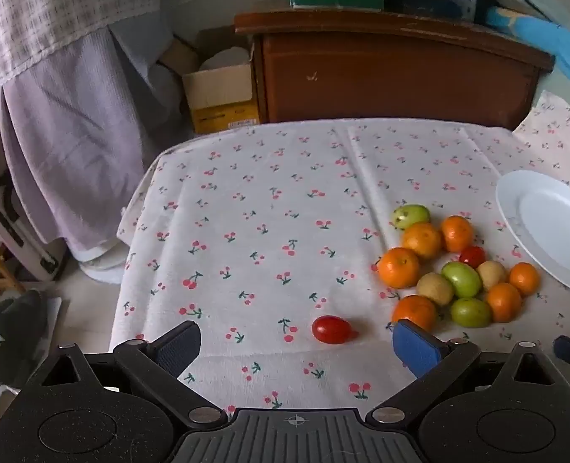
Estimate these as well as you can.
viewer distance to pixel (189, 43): 27 inches
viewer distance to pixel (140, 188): 16 inches
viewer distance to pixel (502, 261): 10 inches
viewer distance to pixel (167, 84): 19 inches
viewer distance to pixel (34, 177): 17 inches
